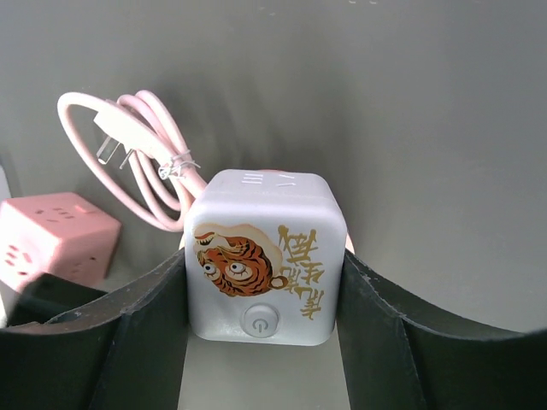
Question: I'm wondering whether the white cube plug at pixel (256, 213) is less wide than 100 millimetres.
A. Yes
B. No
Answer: A

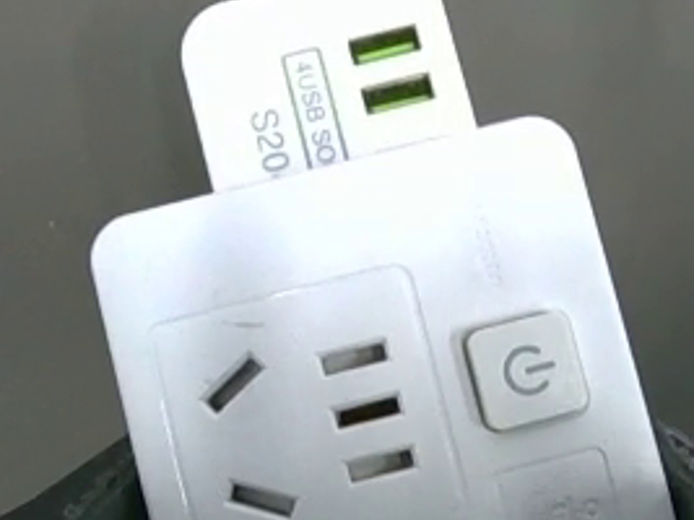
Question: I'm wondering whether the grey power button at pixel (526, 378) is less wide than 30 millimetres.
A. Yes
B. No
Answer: A

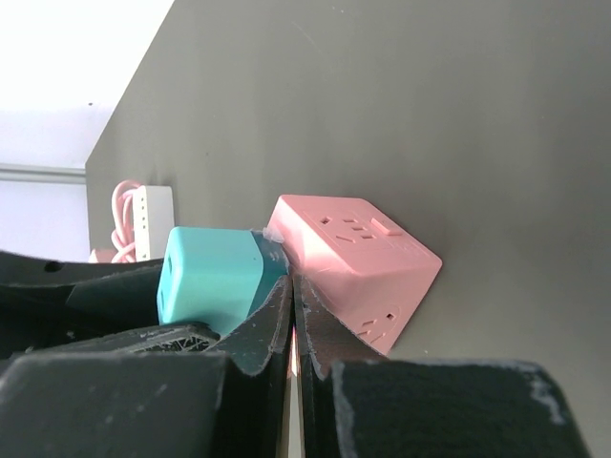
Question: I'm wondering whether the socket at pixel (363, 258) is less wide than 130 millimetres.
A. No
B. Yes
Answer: B

